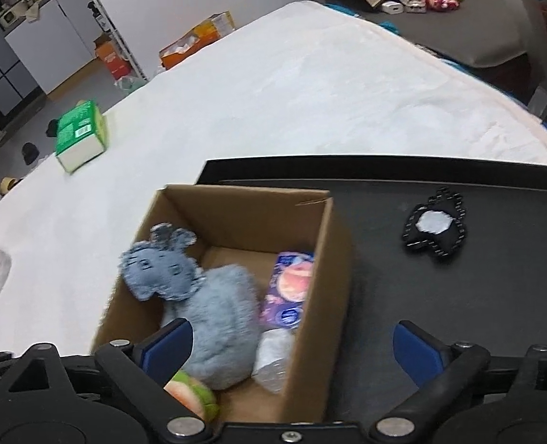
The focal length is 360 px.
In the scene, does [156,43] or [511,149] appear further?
[156,43]

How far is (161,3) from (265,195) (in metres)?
1.490

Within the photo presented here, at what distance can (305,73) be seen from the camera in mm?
523

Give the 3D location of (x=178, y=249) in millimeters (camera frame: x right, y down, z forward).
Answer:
(-79, 22, 287)

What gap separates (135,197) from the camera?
486 millimetres

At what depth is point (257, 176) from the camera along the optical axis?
0.404 metres

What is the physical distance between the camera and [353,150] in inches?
15.50

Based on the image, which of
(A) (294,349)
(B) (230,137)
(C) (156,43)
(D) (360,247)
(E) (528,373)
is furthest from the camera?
(C) (156,43)

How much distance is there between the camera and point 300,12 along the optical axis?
26.20 inches

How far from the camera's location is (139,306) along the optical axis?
27.3 centimetres

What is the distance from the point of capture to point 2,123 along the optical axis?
2.552m

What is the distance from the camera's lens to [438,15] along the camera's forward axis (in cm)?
59.6

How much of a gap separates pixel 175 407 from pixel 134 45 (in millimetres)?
1682

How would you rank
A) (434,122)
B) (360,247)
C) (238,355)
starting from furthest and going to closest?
(434,122)
(360,247)
(238,355)

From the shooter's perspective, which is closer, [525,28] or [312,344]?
[312,344]

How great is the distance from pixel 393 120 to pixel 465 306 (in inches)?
9.37

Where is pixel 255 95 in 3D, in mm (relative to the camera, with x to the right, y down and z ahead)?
(-30, -197, 532)

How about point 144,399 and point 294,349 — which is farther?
point 294,349

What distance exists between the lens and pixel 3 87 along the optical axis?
2.366 metres

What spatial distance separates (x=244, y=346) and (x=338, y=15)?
625 millimetres

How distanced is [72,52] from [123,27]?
1276 mm

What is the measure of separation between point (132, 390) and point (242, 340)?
179 millimetres

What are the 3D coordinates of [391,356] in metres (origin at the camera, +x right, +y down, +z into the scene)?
(0.093, 0.107, 0.258)
